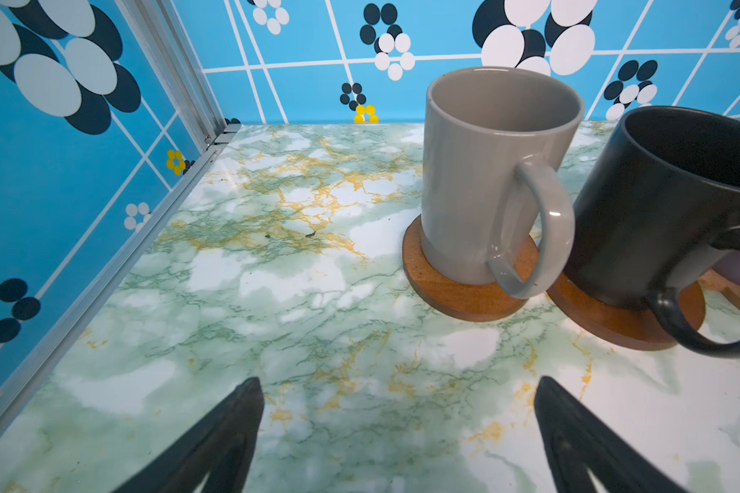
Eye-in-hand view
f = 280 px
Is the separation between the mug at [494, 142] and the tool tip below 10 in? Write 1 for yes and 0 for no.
1

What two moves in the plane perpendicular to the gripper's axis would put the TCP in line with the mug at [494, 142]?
1.8 in right and 2.5 in up

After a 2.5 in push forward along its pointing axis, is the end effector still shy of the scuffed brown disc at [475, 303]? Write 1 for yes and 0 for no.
1

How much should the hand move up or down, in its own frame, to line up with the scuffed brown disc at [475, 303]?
1.7 in down

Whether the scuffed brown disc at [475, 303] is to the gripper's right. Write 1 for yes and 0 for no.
1

